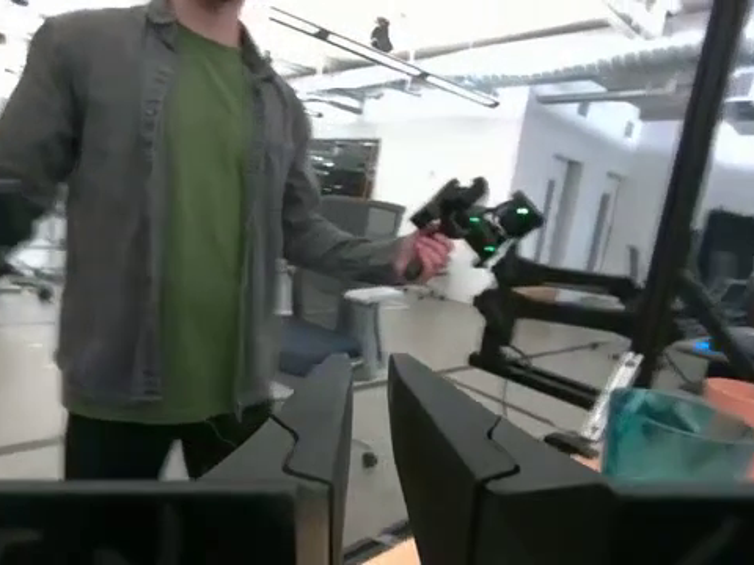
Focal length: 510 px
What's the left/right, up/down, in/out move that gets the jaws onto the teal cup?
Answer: right 20.8cm / down 14.6cm / forward 17.0cm
